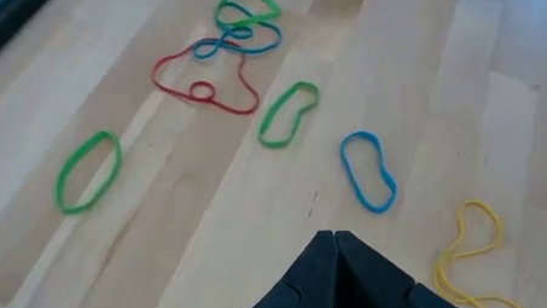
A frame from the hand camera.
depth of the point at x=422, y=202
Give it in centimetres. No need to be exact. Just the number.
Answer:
31
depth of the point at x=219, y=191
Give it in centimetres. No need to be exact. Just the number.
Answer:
31
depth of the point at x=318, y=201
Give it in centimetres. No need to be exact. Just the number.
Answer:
30
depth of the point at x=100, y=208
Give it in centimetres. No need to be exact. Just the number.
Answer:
30
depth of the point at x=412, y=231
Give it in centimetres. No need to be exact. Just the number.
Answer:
29
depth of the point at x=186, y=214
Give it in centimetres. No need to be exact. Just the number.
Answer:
30
